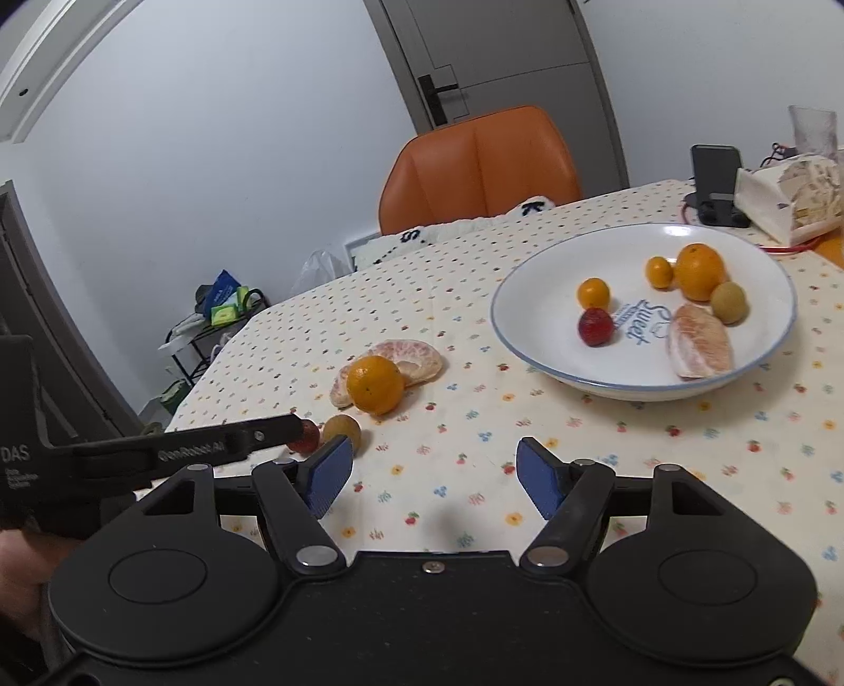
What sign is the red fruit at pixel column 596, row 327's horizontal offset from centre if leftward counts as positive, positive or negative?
Negative

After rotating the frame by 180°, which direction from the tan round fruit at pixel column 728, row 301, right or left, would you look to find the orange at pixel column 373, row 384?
Right

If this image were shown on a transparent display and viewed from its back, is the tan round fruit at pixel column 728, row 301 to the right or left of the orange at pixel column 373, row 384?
Left

